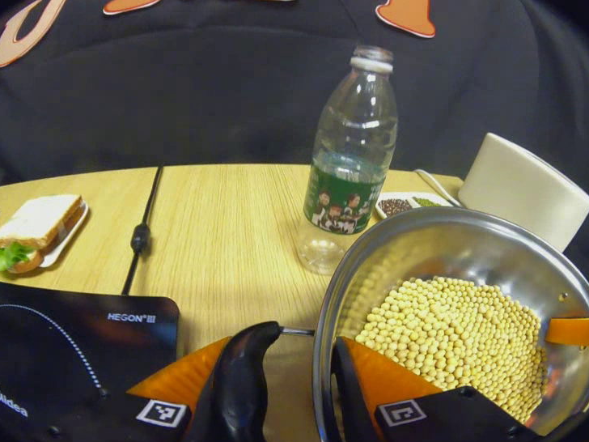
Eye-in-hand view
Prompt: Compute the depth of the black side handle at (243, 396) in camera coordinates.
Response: Maybe 0.081 m.

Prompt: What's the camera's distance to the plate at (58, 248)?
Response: Estimated at 0.201 m.

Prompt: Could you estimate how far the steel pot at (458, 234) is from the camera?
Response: The depth is 0.203 m.

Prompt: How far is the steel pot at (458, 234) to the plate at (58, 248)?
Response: Roughly 0.419 m in a straight line.

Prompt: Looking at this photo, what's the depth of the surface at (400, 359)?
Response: 0.154 m.

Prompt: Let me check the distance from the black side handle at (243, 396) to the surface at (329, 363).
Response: I'd say 0.043 m.

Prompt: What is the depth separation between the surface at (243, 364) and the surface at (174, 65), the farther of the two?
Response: by 0.219 m

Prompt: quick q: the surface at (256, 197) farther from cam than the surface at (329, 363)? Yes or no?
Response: Yes

